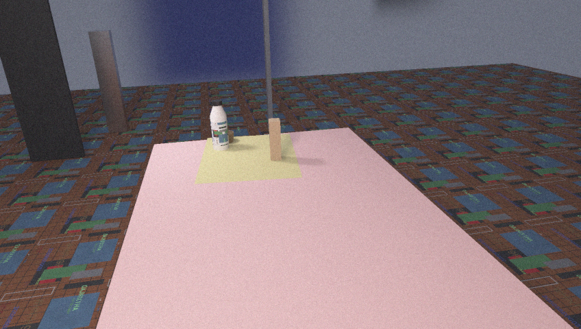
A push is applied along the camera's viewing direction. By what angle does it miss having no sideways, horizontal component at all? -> 67°
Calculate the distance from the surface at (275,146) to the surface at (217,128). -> 20 cm
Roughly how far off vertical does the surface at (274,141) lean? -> 0°
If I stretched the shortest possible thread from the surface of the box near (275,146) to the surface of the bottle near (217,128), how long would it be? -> 16 cm
